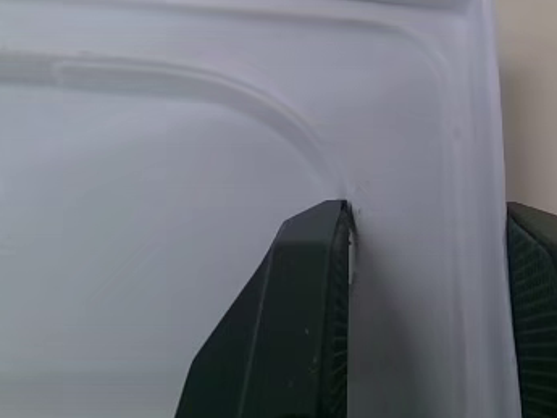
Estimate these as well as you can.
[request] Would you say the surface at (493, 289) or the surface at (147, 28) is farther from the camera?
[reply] The surface at (147, 28)
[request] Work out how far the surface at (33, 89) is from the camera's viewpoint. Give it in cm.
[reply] 10.9 cm
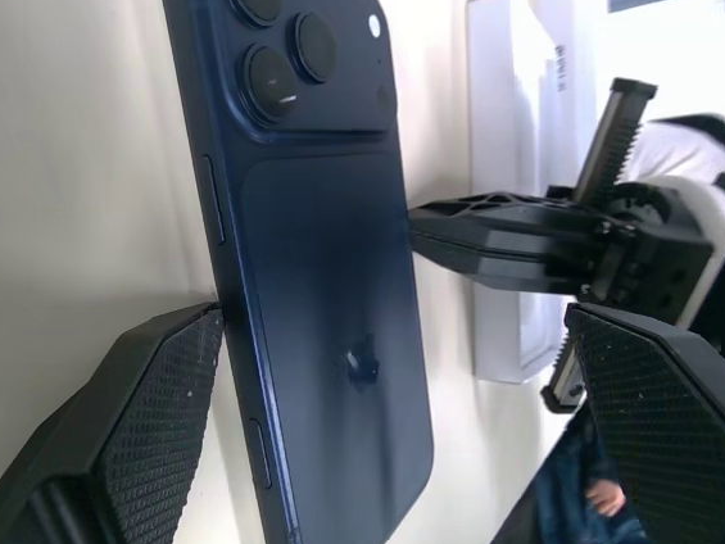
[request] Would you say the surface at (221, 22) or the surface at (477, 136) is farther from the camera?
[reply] The surface at (477, 136)
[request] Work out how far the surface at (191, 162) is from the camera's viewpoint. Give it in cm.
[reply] 9.5 cm
